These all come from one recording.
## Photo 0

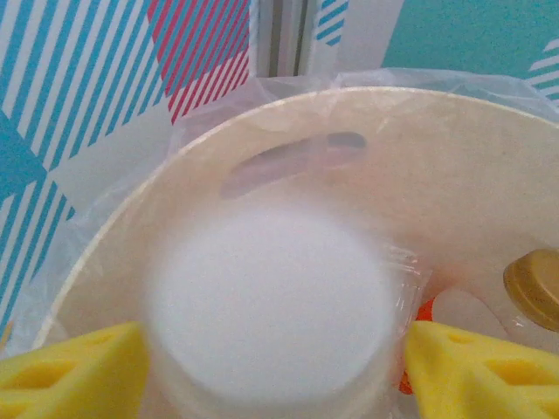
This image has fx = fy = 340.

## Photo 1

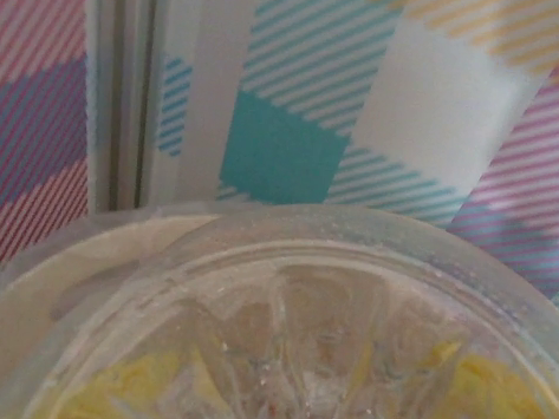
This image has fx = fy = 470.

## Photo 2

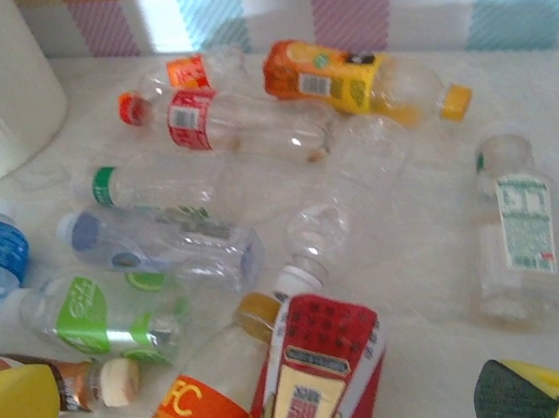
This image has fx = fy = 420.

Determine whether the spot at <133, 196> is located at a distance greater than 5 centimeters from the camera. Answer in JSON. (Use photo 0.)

{"value": true}

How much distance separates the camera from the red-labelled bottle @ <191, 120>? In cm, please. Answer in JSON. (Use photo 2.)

{"value_cm": 41}

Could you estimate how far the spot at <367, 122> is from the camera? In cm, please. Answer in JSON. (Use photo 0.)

{"value_cm": 18}

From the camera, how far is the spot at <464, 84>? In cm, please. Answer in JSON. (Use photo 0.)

{"value_cm": 17}

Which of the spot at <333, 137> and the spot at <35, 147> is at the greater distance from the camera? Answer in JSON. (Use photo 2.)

{"value": "spot at <35, 147>"}

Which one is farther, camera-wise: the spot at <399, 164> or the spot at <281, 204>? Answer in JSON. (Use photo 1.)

{"value": "spot at <281, 204>"}

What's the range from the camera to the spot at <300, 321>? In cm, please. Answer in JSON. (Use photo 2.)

{"value_cm": 25}

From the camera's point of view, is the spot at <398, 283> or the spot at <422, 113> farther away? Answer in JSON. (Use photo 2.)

{"value": "spot at <422, 113>"}

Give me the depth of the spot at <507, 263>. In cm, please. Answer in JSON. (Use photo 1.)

{"value_cm": 31}

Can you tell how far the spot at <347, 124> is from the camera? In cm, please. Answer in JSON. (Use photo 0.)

{"value_cm": 18}

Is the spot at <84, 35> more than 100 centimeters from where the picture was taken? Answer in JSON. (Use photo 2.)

{"value": false}

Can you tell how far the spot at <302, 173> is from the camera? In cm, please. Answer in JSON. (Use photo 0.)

{"value_cm": 20}

